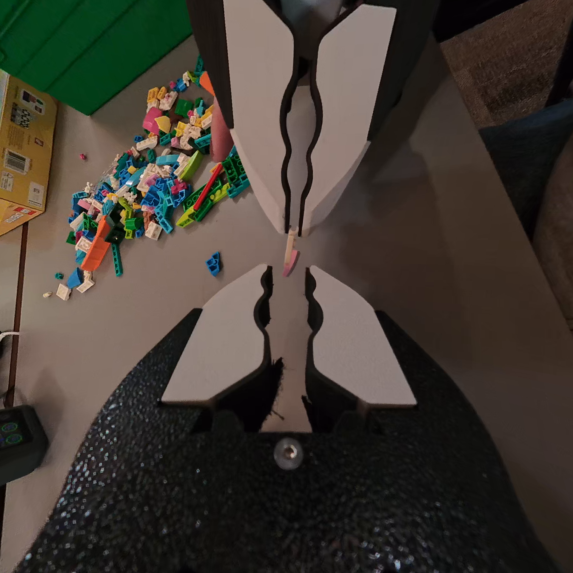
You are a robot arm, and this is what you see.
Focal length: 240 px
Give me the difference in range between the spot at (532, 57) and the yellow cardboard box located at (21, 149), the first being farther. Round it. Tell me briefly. Roughly 15 inches farther from the camera.
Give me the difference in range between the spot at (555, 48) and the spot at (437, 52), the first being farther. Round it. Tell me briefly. Roughly 22 inches farther from the camera.
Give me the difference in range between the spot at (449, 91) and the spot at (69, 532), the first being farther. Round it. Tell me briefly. Roughly 5 inches farther from the camera.
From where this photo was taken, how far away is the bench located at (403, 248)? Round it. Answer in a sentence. The bench located at (403, 248) sits about 6 inches away.
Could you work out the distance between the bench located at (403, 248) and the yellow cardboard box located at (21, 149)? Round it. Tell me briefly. Somewhere around 22 inches.
